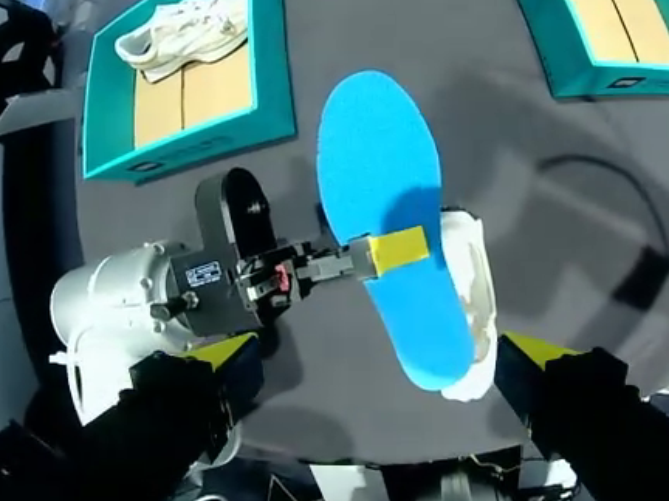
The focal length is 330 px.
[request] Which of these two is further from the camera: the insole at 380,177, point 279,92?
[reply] Point 279,92.
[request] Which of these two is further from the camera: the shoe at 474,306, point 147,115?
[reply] Point 147,115.
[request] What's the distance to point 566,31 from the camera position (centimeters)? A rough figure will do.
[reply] 27 centimeters.
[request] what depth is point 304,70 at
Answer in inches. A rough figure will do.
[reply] 19 inches.
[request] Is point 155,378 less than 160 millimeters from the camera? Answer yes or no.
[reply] Yes.
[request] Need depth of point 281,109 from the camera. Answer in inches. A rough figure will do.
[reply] 17 inches.
